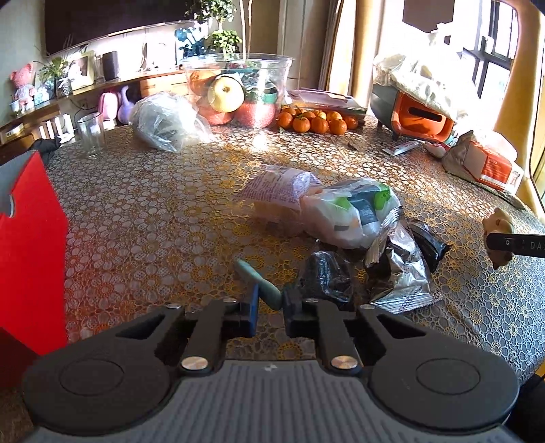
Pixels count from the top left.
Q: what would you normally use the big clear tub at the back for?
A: it's normally used for holding or storing things like food.
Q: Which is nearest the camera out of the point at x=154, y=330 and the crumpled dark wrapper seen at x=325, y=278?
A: The point at x=154, y=330
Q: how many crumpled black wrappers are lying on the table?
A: there are two crumpled black wrappers.
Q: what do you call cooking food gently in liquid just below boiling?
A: simmering
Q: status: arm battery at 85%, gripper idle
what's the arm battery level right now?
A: the arm battery is at 85%.
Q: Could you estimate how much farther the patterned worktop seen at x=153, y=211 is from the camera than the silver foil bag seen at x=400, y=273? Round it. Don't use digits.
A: Ten centimetres
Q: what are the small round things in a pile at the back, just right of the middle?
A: they look like small oranges or tangerines.
